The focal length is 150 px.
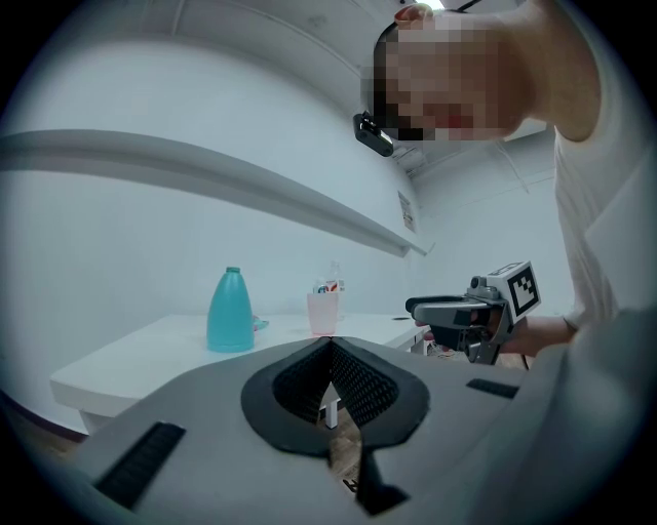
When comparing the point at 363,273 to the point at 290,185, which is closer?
the point at 290,185

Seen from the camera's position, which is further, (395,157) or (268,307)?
(395,157)

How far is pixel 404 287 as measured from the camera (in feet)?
5.976

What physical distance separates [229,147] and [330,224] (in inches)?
32.24

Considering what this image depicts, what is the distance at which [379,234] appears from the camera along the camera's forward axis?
5.170 feet

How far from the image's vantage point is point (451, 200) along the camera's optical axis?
2.169 m

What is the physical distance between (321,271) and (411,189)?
259.6 cm

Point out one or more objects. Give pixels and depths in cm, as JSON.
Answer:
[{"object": "teal bottle", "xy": [230, 311], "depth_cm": 21.7}, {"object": "translucent pink cup", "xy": [322, 312], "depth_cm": 35.4}]

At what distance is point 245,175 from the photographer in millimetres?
730

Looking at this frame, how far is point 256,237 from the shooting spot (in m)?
0.782

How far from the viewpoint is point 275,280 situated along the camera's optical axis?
812 millimetres

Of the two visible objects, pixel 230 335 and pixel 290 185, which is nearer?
pixel 230 335

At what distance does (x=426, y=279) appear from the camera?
2.294m

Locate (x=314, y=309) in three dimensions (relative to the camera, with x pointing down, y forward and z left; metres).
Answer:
(0.108, 0.358, 0.041)

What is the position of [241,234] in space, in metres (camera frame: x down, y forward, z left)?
(-0.153, 0.733, 0.468)

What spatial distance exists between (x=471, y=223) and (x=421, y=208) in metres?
0.919

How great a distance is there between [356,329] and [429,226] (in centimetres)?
271.4

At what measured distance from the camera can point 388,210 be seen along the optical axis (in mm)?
1607
